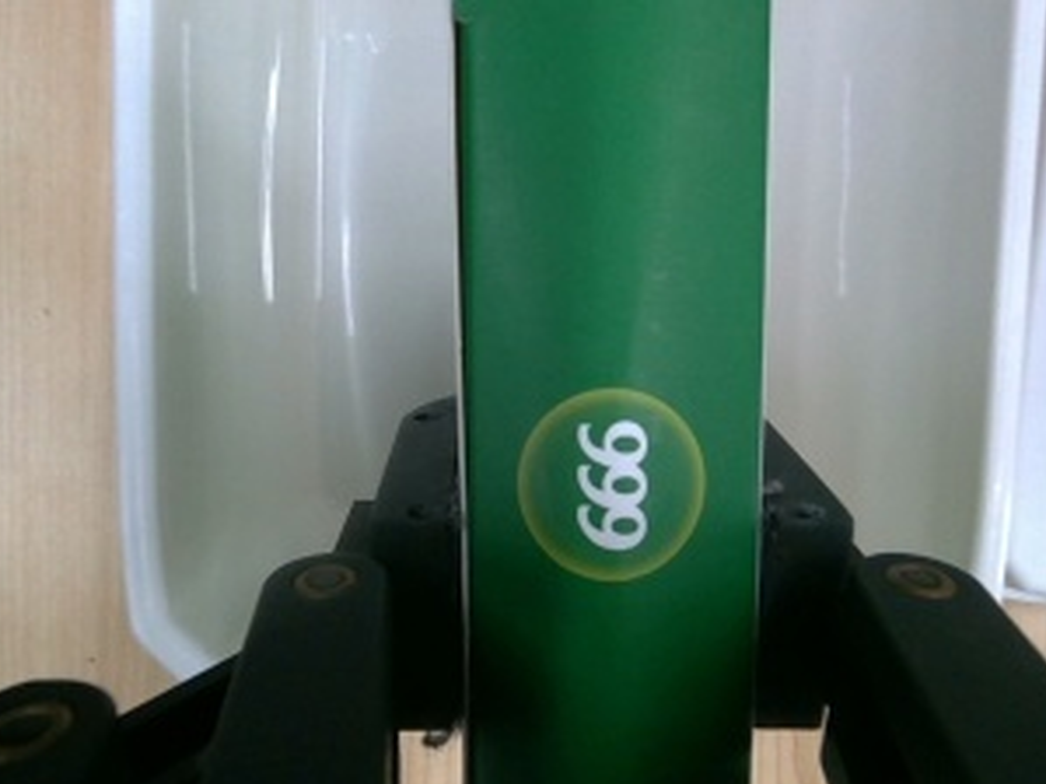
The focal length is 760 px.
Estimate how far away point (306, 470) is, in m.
0.269
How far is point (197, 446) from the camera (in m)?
0.266
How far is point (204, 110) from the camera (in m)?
0.255
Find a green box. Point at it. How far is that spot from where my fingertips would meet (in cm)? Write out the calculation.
Where the fingertips would meet: pixel (576, 463), depth ~ 11.2 cm
Green box: pixel (606, 89), depth ~ 6.6 cm
Forward = object depth - fingertip depth = 6.6 - 11.2 = -4.6 cm
Right of the fingertips ~ -0.1 cm
Down from the fingertips ~ -3.5 cm
Distance = sqrt(forward**2 + right**2 + down**2) = sqrt((-4.6)**2 + (-0.1)**2 + (-3.5)**2) = 5.8 cm
